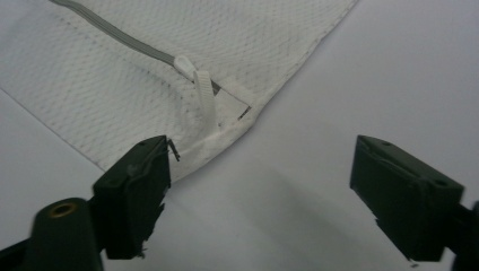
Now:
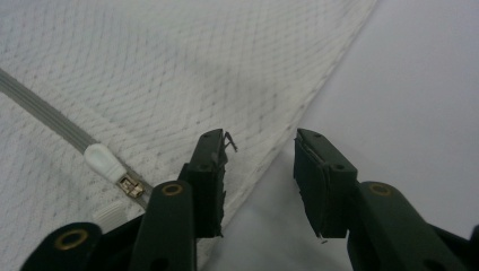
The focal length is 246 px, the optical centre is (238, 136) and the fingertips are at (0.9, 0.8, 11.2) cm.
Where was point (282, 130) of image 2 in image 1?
[303, 54]
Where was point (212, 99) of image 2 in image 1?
[254, 38]
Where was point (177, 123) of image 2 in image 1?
[230, 52]
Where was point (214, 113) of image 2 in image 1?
[255, 46]
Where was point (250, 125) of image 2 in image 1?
[280, 52]
